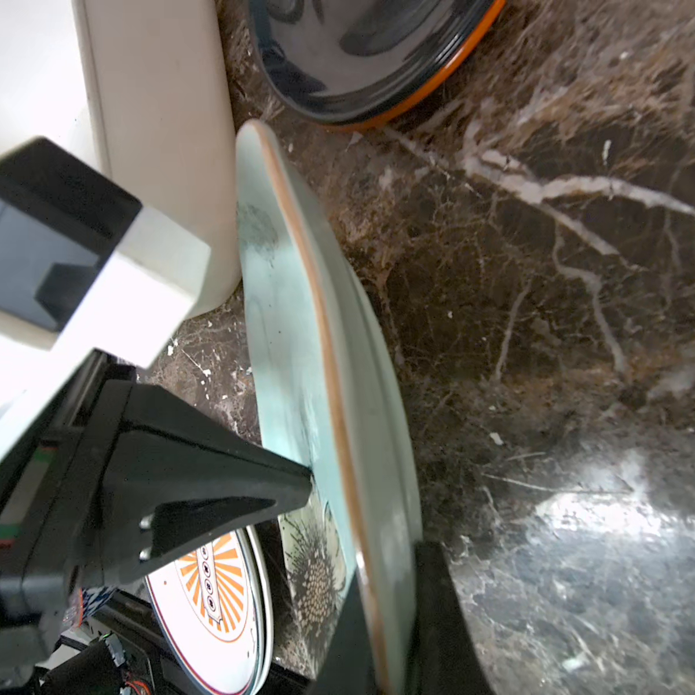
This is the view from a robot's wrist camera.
fingertip move to the plate located at column 205, row 597 - 0.144 m left, 0.201 m down, 0.120 m forward
